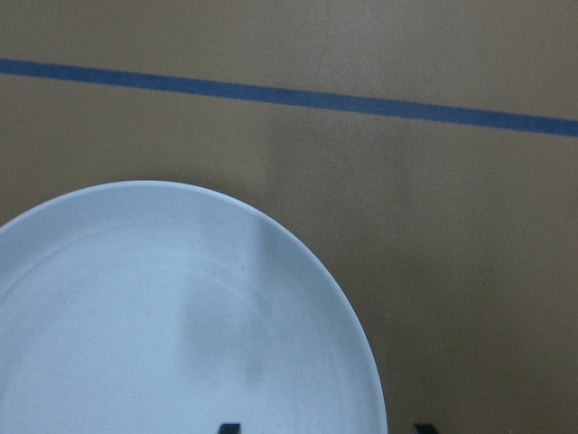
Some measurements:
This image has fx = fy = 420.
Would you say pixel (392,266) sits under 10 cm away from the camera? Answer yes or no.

No.

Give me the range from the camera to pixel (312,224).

22.8 cm.

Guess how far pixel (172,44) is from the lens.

25.9 cm.

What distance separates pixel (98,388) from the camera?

21.0 cm.

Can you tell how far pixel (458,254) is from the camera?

22.0 cm.

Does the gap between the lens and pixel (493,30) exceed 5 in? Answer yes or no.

Yes.

